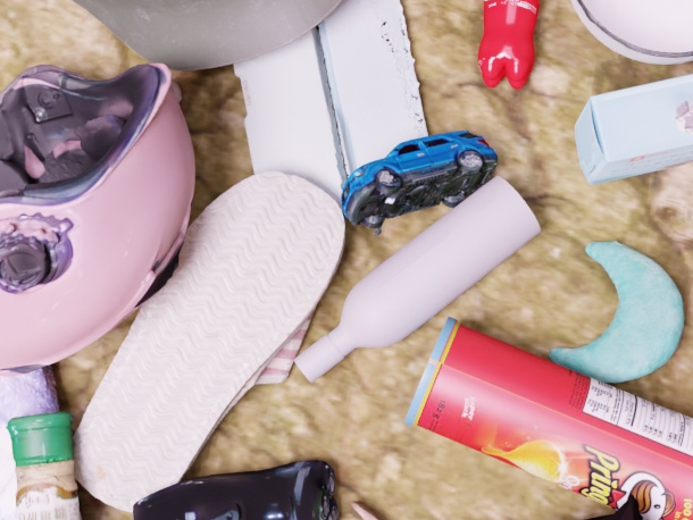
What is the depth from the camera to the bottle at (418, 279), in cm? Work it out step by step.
Edge pixels: (300, 372), (523, 199)
Actual span across the view ~ 20.2 cm
Span in pixels = sqrt((523 - 300)**2 + (372 - 199)**2) = 282 px
Focal length ~ 1040 px
Depth = focal length * actual span / span in pixels = 1040 * 20.2 / 282 = 74.5 cm
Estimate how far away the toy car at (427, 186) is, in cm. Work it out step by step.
Edge pixels: (341, 201), (496, 153)
Actual span across the view ~ 11.5 cm
Span in pixels = sqrt((496 - 341)**2 + (201 - 153)**2) = 162 px
Depth = focal length * actual span / span in pixels = 1040 * 11.5 / 162 = 73.8 cm
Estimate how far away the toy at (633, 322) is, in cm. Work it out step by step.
Edge pixels: (644, 254), (601, 381)
Actual span across the view ~ 9.7 cm
Span in pixels = sqrt((644 - 601)**2 + (381 - 254)**2) = 134 px
Depth = focal length * actual span / span in pixels = 1040 * 9.7 / 134 = 75.3 cm
